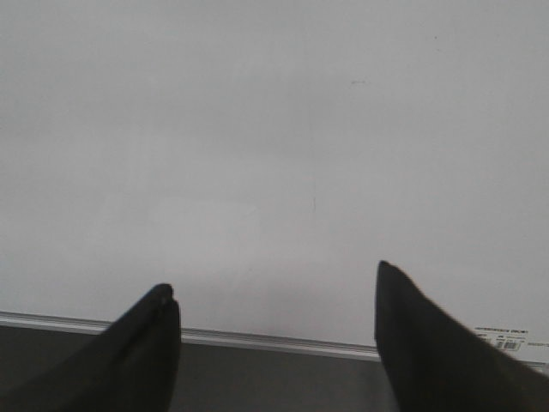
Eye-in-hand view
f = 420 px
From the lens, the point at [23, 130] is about 12.6 in away.
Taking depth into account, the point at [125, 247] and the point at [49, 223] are 2.6 in apart.
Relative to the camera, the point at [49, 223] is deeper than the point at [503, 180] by 1.9 in.
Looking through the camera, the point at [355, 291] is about 14.4 in away.
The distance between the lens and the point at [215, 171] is 12.7 in.
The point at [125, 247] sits 14.3 in from the camera.
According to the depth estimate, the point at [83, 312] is 16.0 in from the camera.
